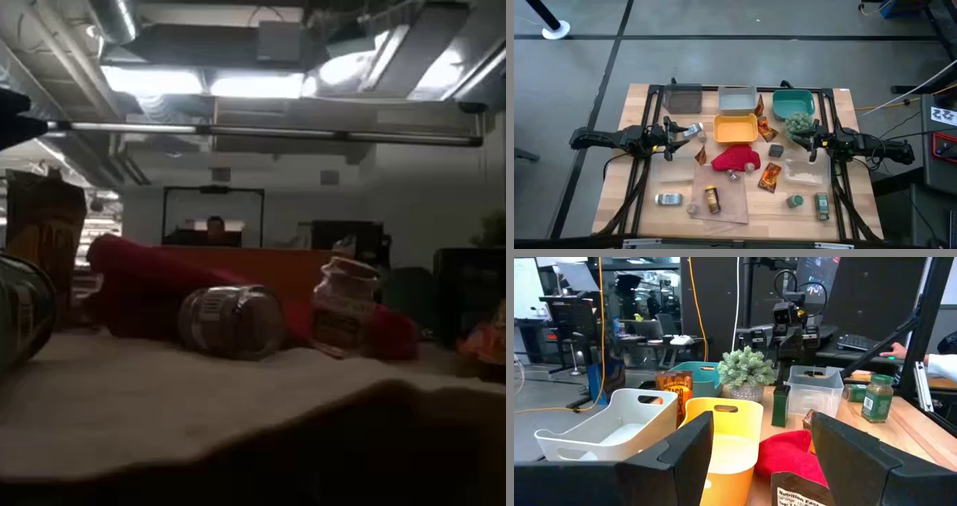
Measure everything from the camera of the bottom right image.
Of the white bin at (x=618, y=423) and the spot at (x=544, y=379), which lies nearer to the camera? the white bin at (x=618, y=423)
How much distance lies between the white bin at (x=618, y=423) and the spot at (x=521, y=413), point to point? 2.9 m
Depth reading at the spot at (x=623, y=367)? 3.1 m
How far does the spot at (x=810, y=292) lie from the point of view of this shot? 1.2 m
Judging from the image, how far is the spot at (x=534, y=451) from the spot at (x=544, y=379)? 2.4 m
